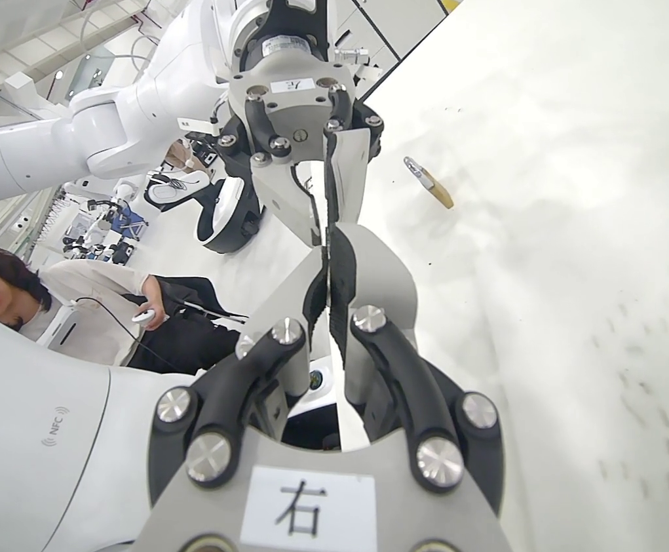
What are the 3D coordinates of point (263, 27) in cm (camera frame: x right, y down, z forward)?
(-4.6, -16.4, 18.4)

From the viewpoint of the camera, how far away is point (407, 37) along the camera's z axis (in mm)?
2055

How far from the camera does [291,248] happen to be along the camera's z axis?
7.137 feet

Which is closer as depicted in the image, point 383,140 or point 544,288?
point 544,288

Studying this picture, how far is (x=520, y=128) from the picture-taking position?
0.952 feet

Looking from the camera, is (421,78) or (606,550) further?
(421,78)

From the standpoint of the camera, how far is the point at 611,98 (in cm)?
23.6

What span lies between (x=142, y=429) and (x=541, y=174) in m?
0.500

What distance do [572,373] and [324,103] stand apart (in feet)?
0.713

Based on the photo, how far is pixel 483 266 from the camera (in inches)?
10.61

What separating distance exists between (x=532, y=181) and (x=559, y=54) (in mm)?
150

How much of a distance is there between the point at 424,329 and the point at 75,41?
6290 millimetres

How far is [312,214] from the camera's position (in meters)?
0.133

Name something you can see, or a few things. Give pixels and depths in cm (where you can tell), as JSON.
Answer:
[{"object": "brass padlock", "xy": [430, 183], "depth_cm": 30.2}, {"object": "person", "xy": [86, 316]}]

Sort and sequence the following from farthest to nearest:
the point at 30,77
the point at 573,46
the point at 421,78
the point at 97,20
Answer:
the point at 97,20 > the point at 30,77 > the point at 421,78 > the point at 573,46

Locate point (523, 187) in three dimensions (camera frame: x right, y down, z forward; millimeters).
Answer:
(164, -76, 268)

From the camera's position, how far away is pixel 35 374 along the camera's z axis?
0.317 meters

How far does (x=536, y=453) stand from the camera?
197 mm
